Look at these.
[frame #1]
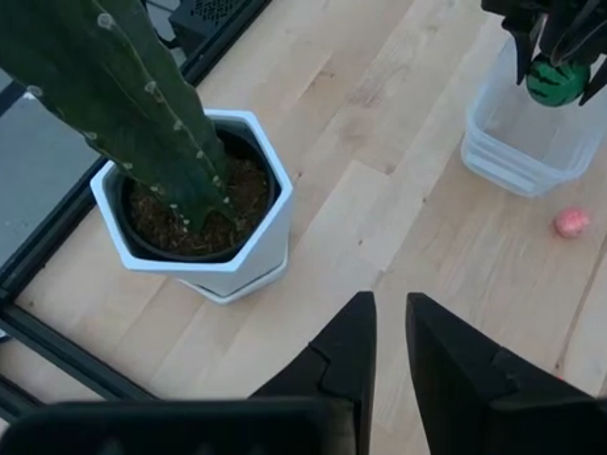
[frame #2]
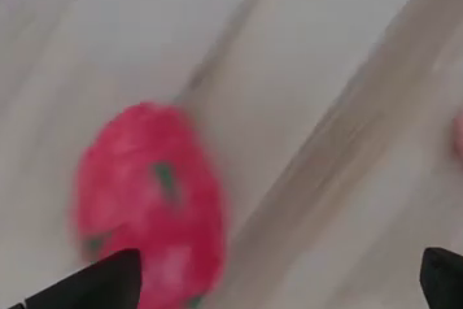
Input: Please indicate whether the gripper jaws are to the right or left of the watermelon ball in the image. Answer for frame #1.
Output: Left.
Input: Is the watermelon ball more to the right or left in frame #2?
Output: Left.
